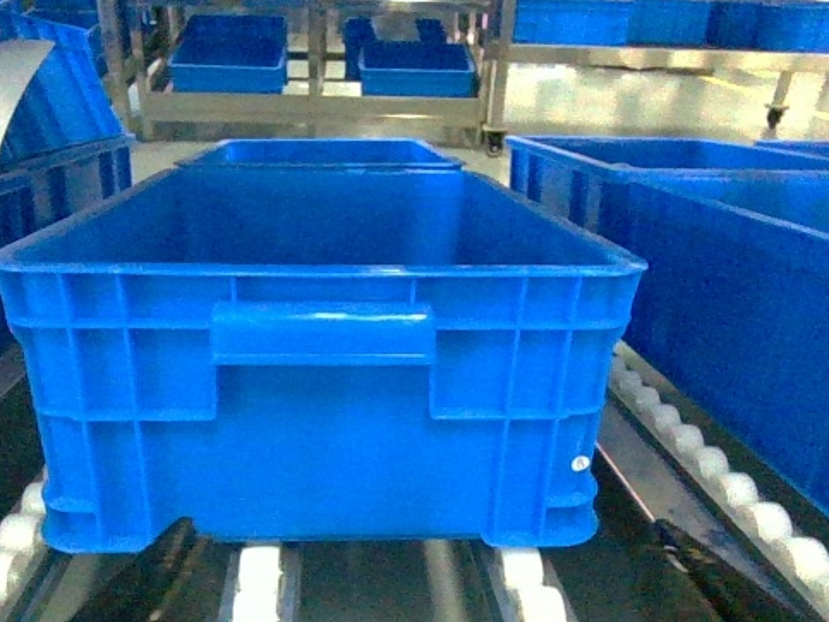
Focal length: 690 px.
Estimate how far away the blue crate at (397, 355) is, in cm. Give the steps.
Real size ≈ 29.0 cm
Endpoints: (26, 360), (609, 353)
Size in pixels = sqrt((609 - 26)^2 + (360 - 353)^2) = 583 px
Depth = focal length * real size / size in pixels = 690 * 29.0 / 583 = 34.3 cm
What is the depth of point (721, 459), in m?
0.507
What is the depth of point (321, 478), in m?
0.370
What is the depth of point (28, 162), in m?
0.735
